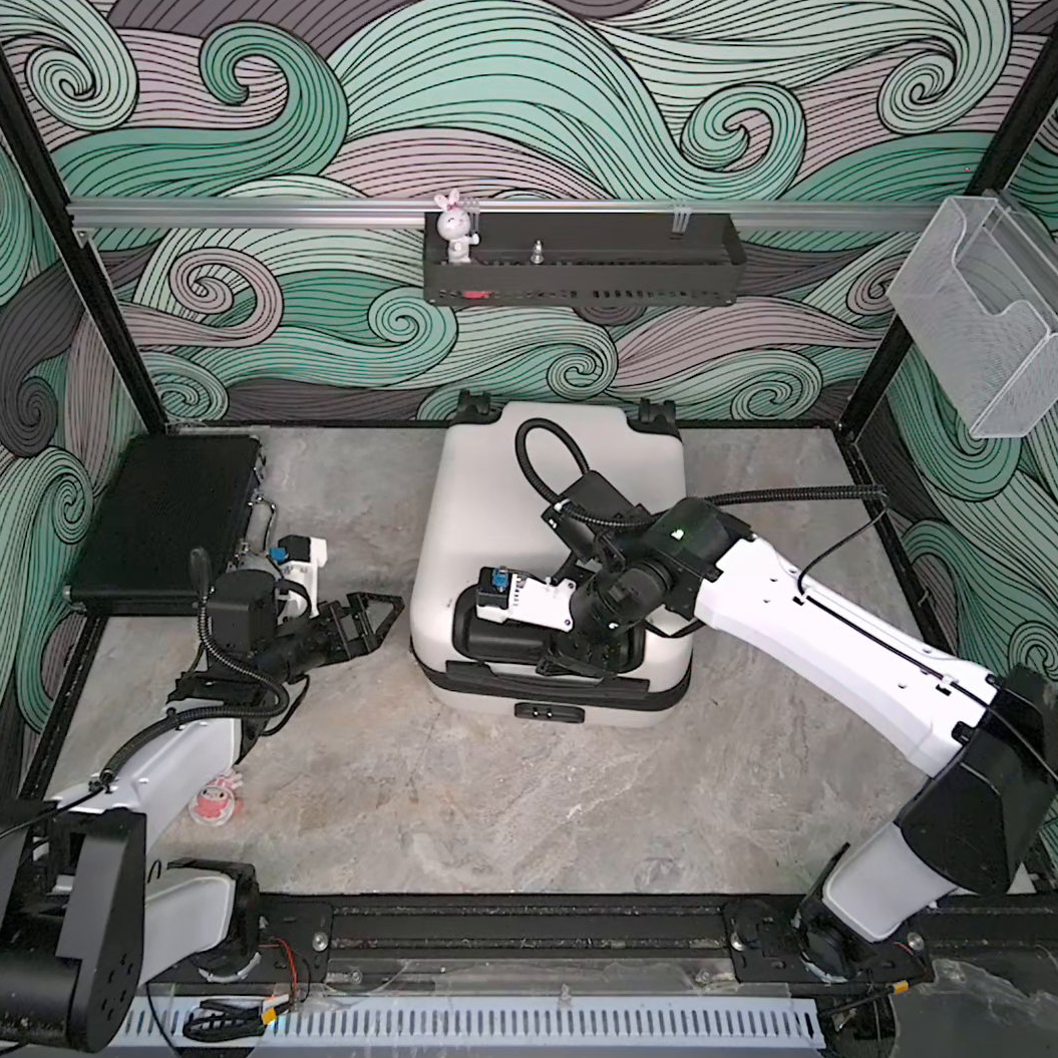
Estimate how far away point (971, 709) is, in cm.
43.6
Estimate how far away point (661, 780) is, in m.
0.860
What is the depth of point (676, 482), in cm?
88.9
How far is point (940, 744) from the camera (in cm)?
43.4
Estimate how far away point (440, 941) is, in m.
0.761
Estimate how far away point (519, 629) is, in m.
0.677
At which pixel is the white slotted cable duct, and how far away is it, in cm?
(786, 1024), 70.9 cm
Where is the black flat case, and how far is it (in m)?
(170, 525), 1.067 m
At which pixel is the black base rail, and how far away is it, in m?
(351, 935), 0.762 m
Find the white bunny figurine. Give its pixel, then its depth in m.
(453, 223), 0.896 m
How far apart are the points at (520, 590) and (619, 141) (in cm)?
60.0
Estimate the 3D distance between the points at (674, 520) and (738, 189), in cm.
62.0
